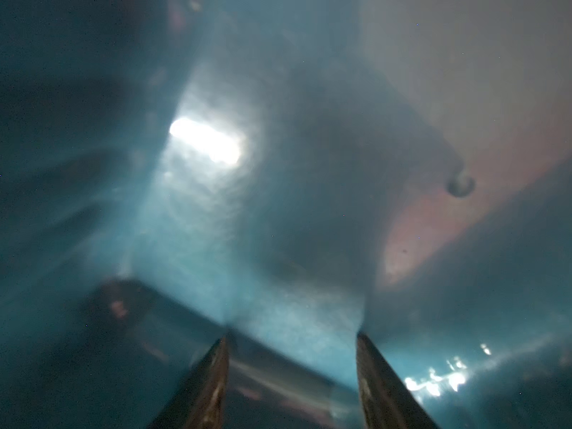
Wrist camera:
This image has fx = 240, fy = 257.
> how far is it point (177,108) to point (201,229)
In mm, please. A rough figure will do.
It's about 35 mm.
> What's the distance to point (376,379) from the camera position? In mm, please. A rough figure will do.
The camera is 73 mm from point (376,379).
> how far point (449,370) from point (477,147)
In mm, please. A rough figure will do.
Estimated: 81 mm.
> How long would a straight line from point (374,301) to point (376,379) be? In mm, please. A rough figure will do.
About 22 mm apart.
